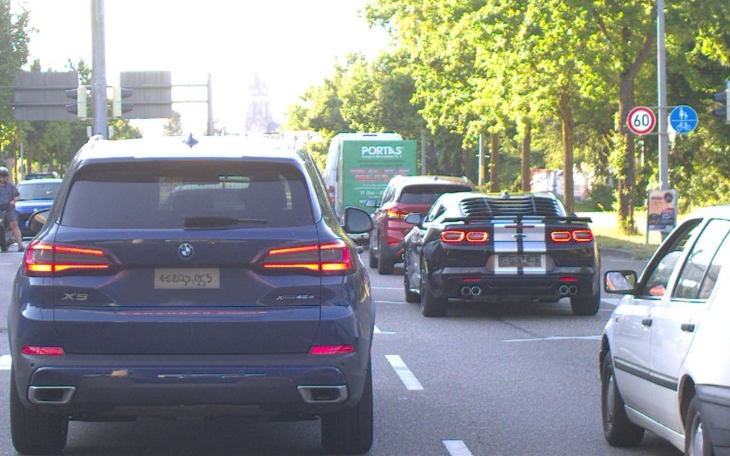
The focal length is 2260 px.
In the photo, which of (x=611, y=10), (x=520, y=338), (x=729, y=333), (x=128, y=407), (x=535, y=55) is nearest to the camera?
(x=729, y=333)

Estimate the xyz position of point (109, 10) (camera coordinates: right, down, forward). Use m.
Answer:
(-4.64, -3.94, 40.92)

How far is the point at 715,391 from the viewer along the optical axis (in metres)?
10.1

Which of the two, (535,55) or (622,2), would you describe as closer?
(622,2)

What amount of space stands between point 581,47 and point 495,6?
2.39 metres

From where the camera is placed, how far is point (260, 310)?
36.5 ft

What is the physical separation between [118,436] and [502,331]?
11556 mm

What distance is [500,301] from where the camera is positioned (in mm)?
23255

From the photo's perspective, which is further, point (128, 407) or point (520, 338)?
point (520, 338)

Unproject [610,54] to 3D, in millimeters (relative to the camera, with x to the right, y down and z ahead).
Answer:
(5902, -4151, 54608)

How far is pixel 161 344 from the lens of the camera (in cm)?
1106

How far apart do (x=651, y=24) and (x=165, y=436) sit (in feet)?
138

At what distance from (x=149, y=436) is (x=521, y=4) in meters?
45.7

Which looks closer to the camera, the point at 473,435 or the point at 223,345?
the point at 223,345

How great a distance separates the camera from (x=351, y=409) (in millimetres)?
11311

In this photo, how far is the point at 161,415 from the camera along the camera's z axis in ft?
36.2

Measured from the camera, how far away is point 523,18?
175 ft

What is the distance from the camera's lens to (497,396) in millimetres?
16147

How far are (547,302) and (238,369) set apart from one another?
40.8ft

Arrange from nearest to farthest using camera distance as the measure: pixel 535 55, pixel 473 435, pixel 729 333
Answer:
pixel 729 333, pixel 473 435, pixel 535 55

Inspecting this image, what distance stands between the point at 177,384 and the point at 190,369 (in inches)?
4.0

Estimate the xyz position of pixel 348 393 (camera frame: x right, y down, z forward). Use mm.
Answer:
(-82, 812, 11158)

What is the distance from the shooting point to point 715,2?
5143 cm
